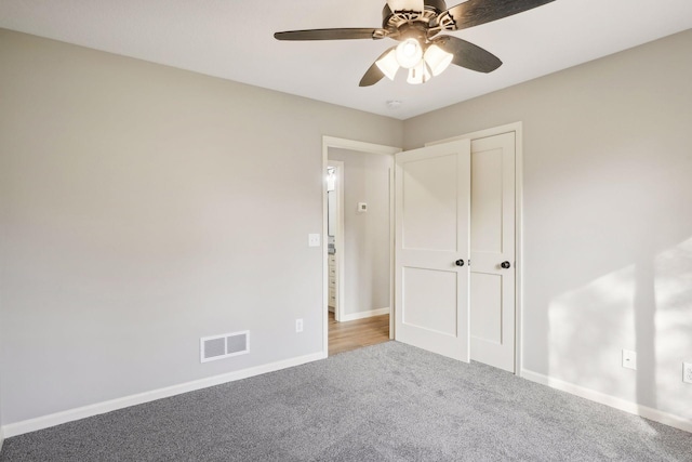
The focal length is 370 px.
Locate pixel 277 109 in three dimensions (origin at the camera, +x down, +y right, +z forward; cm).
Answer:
(-107, -61, 326)

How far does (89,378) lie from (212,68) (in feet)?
7.65

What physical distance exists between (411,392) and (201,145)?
8.16 ft

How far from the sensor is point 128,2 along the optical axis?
196cm

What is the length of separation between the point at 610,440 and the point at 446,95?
2818mm

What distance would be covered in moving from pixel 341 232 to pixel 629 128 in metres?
3.27

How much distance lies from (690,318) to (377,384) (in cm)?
208

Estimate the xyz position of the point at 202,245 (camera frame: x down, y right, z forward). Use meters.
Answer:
(0.11, -1.11, 2.87)

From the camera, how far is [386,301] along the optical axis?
5410mm

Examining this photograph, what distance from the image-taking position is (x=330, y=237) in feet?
17.6

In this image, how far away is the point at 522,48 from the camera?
2469 millimetres

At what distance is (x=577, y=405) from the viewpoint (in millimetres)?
2586

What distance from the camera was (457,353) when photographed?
11.3 feet

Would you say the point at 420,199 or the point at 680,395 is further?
the point at 420,199

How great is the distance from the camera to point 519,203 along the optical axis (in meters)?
3.08

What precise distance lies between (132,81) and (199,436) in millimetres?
2399

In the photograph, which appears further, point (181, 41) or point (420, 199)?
point (420, 199)

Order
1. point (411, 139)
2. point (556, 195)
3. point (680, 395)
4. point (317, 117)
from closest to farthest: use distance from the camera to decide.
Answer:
1. point (680, 395)
2. point (556, 195)
3. point (317, 117)
4. point (411, 139)

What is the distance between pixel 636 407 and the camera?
2457 millimetres

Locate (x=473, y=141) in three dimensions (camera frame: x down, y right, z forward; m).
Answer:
(-0.84, 1.19, 3.45)

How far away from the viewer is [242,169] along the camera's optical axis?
121 inches

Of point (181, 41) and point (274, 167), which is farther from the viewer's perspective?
point (274, 167)

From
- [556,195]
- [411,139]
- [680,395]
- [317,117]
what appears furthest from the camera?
[411,139]
